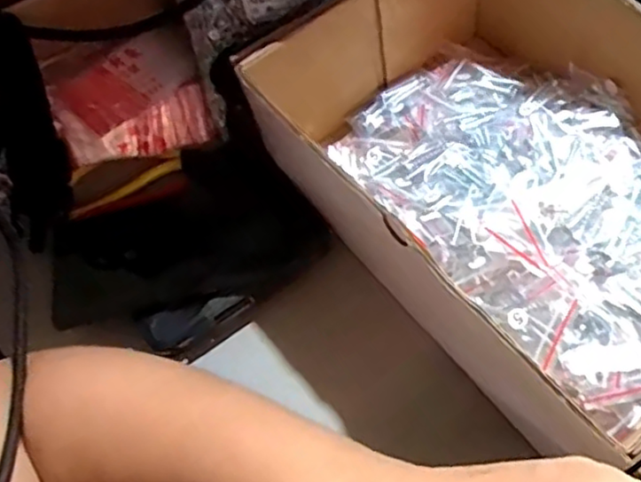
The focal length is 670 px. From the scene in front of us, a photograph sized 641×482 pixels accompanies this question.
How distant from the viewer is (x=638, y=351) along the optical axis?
304mm

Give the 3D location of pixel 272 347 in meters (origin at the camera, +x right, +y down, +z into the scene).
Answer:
(-0.028, 0.064, 0.414)

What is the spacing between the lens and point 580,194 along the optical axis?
34.1 cm

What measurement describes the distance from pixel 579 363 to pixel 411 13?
25.0 centimetres

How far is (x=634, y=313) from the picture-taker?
31.5 centimetres

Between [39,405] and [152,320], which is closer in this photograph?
[39,405]

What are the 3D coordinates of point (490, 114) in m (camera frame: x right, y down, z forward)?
(0.111, -0.082, 0.424)

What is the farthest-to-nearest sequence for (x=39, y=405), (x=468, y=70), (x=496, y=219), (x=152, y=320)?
(x=468, y=70)
(x=152, y=320)
(x=496, y=219)
(x=39, y=405)

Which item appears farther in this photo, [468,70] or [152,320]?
[468,70]

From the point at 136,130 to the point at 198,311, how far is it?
13.3 cm

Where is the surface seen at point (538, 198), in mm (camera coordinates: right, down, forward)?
(117, -23, 347)

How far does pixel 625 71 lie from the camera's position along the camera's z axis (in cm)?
38.5

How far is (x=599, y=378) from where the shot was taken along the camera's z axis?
1.020ft

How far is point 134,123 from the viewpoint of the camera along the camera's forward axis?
0.446 meters

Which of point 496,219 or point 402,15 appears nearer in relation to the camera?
point 496,219

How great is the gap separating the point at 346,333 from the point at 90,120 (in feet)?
0.684

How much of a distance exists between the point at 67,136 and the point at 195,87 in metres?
0.086

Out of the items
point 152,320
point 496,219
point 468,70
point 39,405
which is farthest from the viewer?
point 468,70

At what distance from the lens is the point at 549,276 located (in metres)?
0.335

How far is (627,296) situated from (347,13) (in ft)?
0.742

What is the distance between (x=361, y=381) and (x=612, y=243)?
169mm

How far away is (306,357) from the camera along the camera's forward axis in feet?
1.357

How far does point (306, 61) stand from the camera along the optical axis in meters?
0.404
